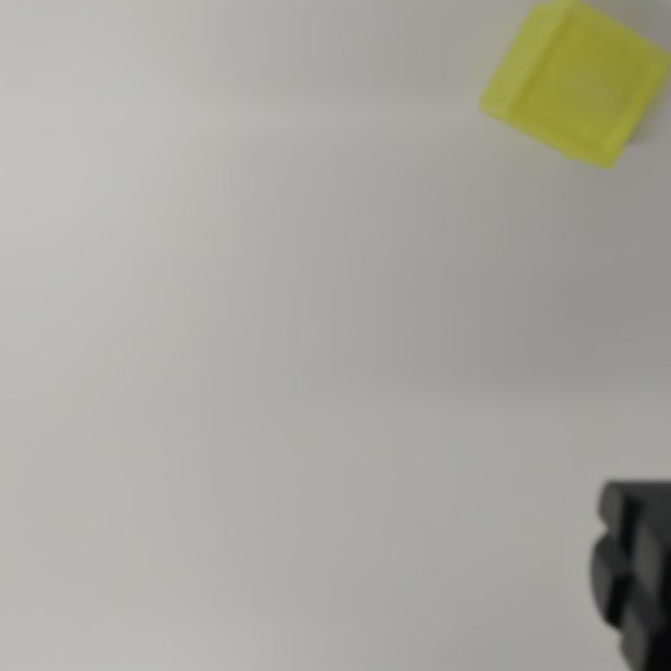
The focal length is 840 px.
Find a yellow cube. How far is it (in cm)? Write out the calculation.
Pixel: (575, 80)
Opposite edges: (512, 44), (642, 119)
Span in the image = sqrt((642 - 512)^2 + (119 - 44)^2) = 150 px
Physical span ≈ 6.4 cm
Depth = focal length * physical span / span in the image = 840 * 6.4 / 150 = 35.8 cm
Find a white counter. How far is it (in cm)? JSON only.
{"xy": [144, 237], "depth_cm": 43.4}
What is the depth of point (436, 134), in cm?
42.1
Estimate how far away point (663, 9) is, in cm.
40.5
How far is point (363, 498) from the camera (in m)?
0.47
